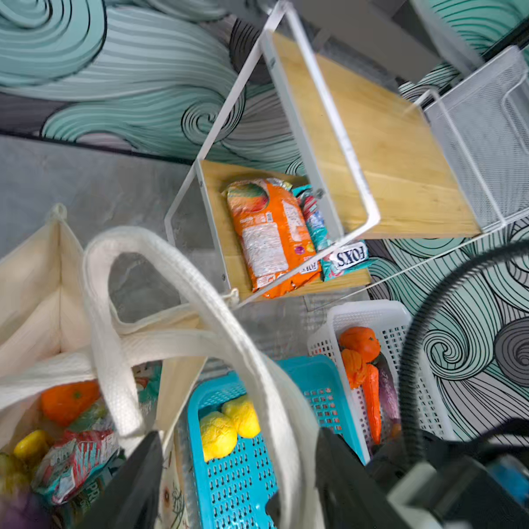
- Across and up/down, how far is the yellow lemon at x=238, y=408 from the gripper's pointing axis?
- Shift 0.3 centimeters right and 28.1 centimeters down.
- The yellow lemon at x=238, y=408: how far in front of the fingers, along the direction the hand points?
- Something like 25.0 centimeters.
